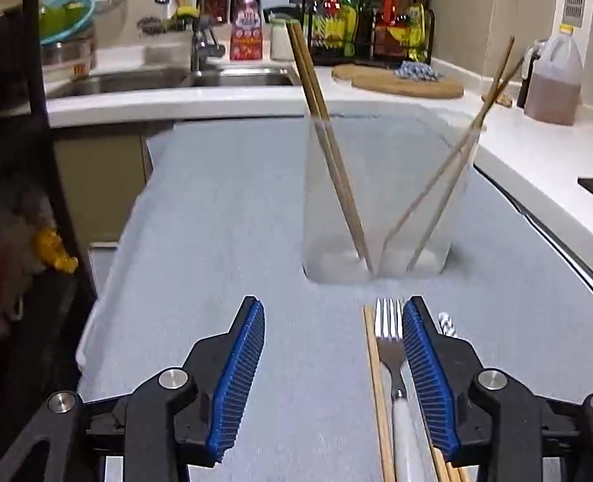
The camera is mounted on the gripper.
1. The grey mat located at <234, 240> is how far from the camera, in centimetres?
41.2 centimetres.
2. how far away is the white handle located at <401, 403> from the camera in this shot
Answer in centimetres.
Depth: 24.0 centimetres.
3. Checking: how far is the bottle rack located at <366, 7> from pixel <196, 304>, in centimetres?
Straight line: 112.0 centimetres.
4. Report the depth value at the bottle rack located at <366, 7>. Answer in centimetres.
Roughly 105.5 centimetres from the viewpoint.
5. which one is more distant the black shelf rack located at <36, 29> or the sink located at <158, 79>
I think the sink.
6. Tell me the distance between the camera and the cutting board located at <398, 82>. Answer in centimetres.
Approximately 86.1 centimetres.
